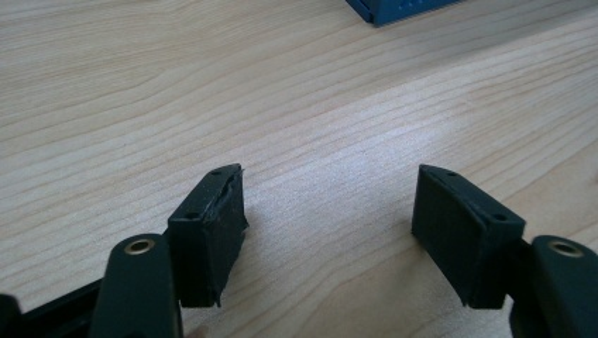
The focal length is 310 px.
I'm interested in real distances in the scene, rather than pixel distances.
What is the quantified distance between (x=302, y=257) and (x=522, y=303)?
6.0 centimetres

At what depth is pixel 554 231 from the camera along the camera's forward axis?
106mm

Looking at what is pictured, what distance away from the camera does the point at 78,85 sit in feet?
0.462

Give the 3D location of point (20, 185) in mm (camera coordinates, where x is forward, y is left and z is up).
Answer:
(114, 105, -6)

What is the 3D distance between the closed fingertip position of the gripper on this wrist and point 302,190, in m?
0.008

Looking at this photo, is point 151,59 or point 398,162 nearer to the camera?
point 398,162

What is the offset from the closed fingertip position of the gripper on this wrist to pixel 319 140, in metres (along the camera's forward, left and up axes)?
(0.012, 0.001, 0.019)

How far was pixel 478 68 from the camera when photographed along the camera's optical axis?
0.147 meters

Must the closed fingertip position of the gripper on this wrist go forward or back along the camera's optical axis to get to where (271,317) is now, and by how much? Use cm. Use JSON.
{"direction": "back", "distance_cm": 2.1}

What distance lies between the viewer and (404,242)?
0.341 feet

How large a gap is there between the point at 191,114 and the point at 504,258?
0.120 metres

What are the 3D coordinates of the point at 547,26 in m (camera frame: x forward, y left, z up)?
(0.163, -0.133, 0.077)

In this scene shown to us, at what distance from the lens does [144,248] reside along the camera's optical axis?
6.3 centimetres

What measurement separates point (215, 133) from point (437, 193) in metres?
0.088

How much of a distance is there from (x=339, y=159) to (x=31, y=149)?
0.124m

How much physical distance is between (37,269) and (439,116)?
0.159m

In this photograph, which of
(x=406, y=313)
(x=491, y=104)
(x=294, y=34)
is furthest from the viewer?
(x=294, y=34)

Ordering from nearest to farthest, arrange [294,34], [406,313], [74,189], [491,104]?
[406,313]
[74,189]
[491,104]
[294,34]

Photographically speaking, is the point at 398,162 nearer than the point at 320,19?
Yes

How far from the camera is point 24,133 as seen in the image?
12.7 cm

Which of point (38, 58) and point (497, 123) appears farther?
point (38, 58)

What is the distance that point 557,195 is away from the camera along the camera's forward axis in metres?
0.113

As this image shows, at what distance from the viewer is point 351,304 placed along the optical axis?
9.4cm

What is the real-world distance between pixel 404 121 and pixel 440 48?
2.14 inches

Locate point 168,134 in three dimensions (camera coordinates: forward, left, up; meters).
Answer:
(0.126, 0.054, 0.014)

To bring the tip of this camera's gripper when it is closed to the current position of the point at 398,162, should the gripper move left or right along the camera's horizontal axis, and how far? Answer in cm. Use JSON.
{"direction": "right", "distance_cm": 2.9}

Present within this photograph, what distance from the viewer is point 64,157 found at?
0.121 m
